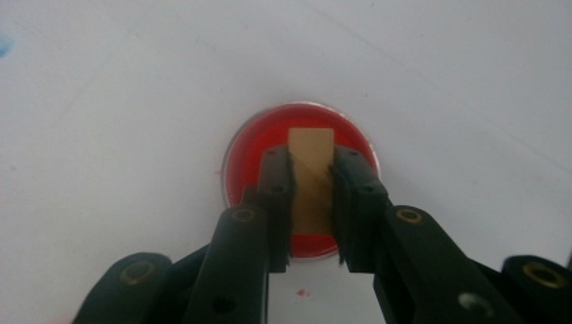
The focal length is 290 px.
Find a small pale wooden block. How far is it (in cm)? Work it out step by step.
Position in the image: (310, 141)
Edge pixels: (311, 128), (311, 234)
Apparent span = 234 - 128 = 106 px
True span ≈ 3.4 cm
Distance = focal length · true span / apparent span = 290 · 3.4 / 106 = 9.3 cm
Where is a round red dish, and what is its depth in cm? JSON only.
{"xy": [263, 132], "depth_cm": 14.6}
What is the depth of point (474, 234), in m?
0.166
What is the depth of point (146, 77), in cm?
15.8
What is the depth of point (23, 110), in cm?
14.9
